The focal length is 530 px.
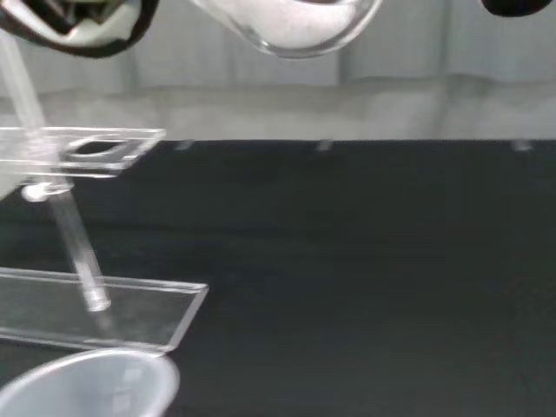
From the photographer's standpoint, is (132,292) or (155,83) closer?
(132,292)

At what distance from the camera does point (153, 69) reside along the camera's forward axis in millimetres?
1292

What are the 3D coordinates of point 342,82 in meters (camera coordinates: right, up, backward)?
(0.141, 0.286, -1.201)

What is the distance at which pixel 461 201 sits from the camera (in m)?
0.669

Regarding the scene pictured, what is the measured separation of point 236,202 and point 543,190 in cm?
39.2

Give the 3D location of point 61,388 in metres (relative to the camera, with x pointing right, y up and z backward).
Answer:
(-0.163, -0.134, -0.399)

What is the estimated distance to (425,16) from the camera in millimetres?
1083

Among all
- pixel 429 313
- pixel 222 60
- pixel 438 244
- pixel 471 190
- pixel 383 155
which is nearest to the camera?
pixel 429 313

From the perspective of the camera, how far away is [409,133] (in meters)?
1.231

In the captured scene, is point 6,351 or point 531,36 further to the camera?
point 531,36

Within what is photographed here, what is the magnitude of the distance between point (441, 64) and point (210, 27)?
1.676 feet

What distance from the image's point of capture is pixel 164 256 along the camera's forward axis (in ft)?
2.035

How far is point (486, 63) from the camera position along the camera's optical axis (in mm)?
1107

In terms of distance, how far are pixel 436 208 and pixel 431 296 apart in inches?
6.81

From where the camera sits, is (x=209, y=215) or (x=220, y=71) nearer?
(x=209, y=215)

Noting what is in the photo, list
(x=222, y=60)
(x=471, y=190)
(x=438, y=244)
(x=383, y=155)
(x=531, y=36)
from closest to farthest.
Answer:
(x=438, y=244), (x=471, y=190), (x=383, y=155), (x=531, y=36), (x=222, y=60)

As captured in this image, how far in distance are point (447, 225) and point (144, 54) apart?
36.22 inches

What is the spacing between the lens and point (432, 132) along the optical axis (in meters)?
1.217

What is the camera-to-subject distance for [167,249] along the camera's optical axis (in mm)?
633

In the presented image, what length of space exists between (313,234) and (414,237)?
11.7 cm

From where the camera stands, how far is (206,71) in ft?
4.134

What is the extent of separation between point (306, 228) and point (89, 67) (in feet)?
3.069

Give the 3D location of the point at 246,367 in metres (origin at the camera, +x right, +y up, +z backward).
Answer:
(-0.030, -0.137, -0.460)
